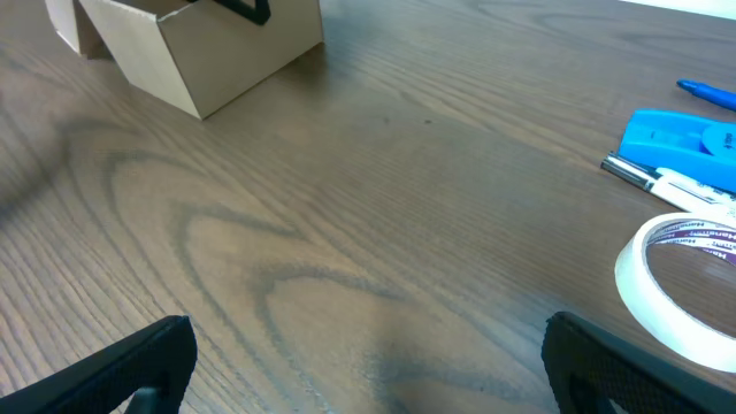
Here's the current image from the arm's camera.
What left-right shift would put the TCP in line with the blue pen at column 706, row 92?
A: left 31.2 centimeters B: right 31.2 centimeters
Answer: B
Say how far the tool tip is from the tape roll at column 691, row 229.
A: 14.0 centimeters B: 25.4 centimeters C: 82.8 centimeters D: 45.8 centimeters
Answer: B
Give the two-axis move, ignoring depth, that centers the gripper on the box at column 196, row 53.
A: left 15.1 centimeters, up 5.7 centimeters B: right 15.1 centimeters, up 5.7 centimeters C: right 15.1 centimeters, down 5.7 centimeters D: left 15.1 centimeters, down 5.7 centimeters
Answer: A
What's the forward offset of the blue pen at column 706, row 92 from the fingertips along the tool axis?
A: 4.3 centimeters B: 28.3 centimeters C: 15.1 centimeters D: 8.0 centimeters
Answer: B
